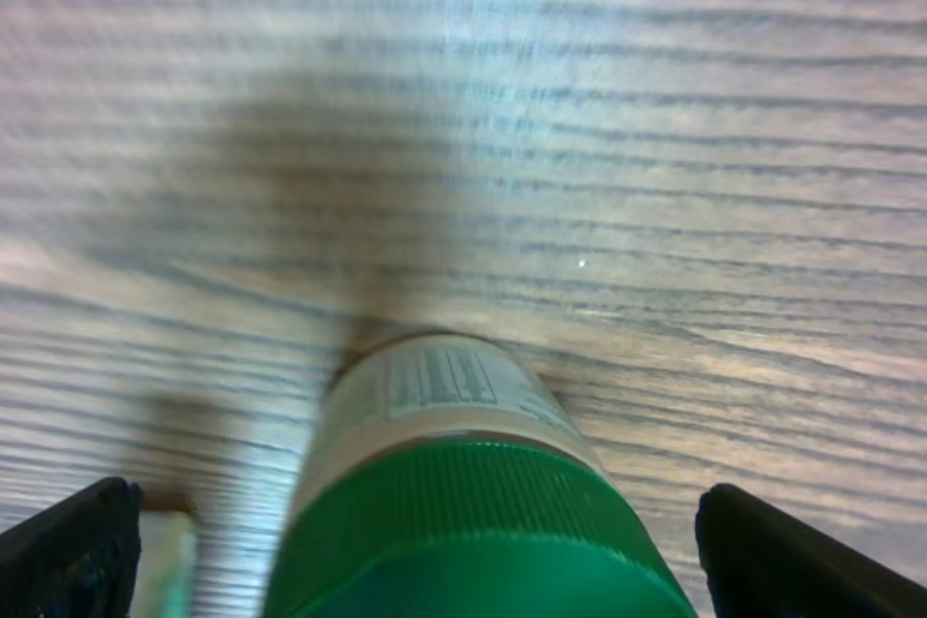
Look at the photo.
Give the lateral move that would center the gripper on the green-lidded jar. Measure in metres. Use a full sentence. The side offset from the fingertips to the green-lidded jar works out to 0.004 m to the right.
